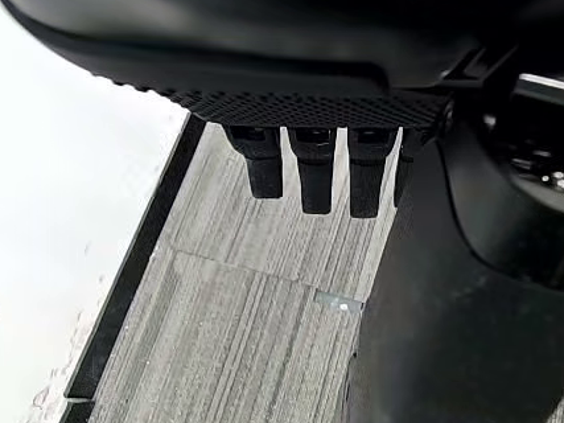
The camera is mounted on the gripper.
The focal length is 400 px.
Q1. Determine whether the point at (48, 259) or the point at (387, 324) is closer to the camera. Answer in a sentence.
A1. The point at (387, 324) is closer to the camera.

Q2. Determine whether the point at (57, 212) or the point at (490, 395) is closer to the camera. Answer in a sentence.
A2. The point at (490, 395) is closer to the camera.

Q3. Determine whether the point at (470, 144) or the point at (41, 292) is closer to the camera. Answer in a sentence.
A3. The point at (470, 144) is closer to the camera.

Q4. I want to know how far the point at (119, 173) is from the camera. I need it in cm. Tell me briefly.
A4. Close to 70.9 cm.

Q5. I'd like to know the distance between the point at (387, 324) and the point at (470, 144). I need it in cm. Answer in a sentence.
A5. They're about 3.4 cm apart.

